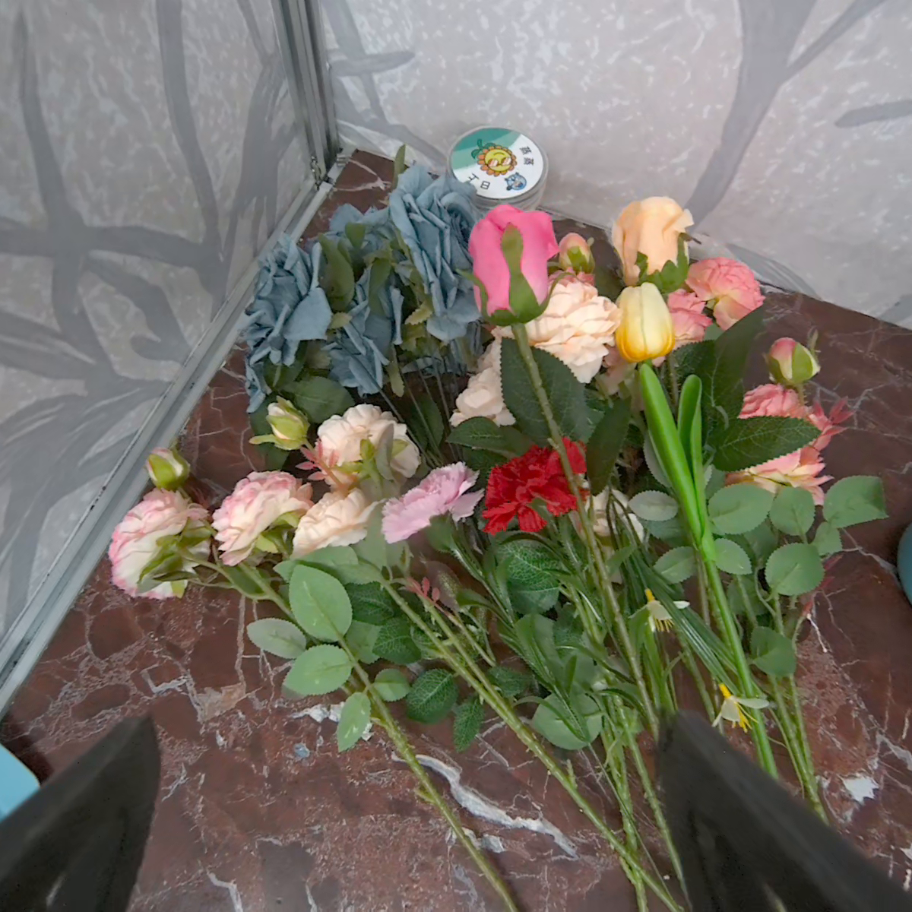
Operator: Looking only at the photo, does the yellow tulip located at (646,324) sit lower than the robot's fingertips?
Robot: No
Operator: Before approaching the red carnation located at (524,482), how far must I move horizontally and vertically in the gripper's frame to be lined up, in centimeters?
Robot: Right: 6.7 centimetres, down: 5.7 centimetres
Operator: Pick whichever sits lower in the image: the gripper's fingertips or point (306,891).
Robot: Point (306,891)
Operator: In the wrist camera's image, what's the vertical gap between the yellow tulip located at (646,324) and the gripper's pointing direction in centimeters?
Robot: Up: 1.5 centimetres
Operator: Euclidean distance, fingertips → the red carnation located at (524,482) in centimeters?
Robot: 20.9 centimetres
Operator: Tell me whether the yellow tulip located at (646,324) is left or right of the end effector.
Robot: Right
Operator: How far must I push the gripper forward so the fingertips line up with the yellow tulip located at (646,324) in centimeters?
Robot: 24.1 centimetres
